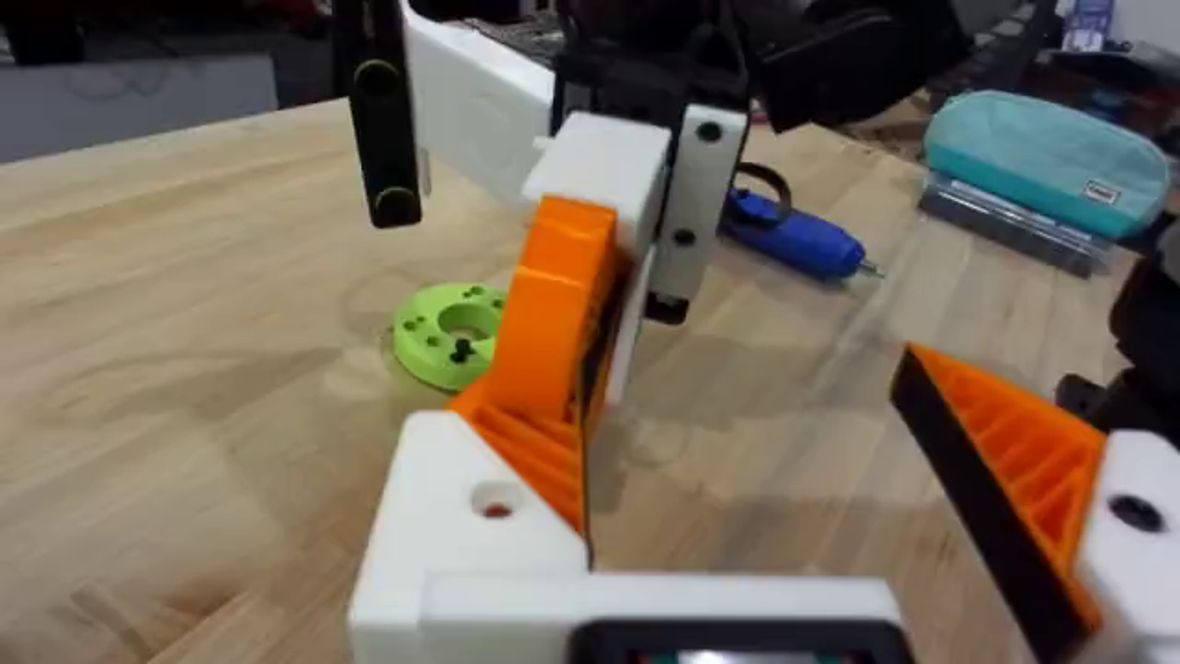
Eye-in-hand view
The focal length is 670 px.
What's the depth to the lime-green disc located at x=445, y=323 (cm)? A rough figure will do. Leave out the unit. 42
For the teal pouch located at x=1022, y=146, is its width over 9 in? No
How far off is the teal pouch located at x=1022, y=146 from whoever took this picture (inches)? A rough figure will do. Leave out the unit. 28
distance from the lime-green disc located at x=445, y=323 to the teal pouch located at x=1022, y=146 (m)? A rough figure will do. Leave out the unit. 0.66
